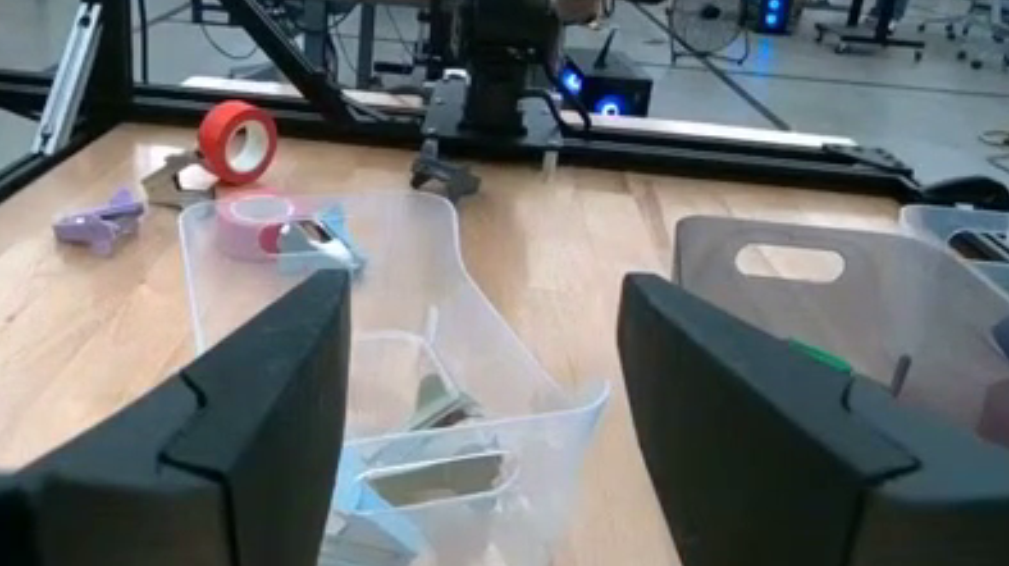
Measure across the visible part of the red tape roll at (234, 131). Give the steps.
Real span ≈ 6.3 cm
Edge pixels: (198, 142), (275, 142)
Span in pixels = 275 - 198 = 77 px
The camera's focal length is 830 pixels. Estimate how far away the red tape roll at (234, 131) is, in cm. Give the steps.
Depth = focal length · real span / span in pixels = 830 · 6.3 / 77 = 67.9 cm
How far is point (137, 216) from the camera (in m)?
0.554
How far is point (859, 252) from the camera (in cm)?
43.6
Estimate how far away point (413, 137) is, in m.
0.768
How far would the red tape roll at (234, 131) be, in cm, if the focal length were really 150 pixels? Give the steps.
Depth = focal length · real span / span in pixels = 150 · 6.3 / 77 = 12.3 cm
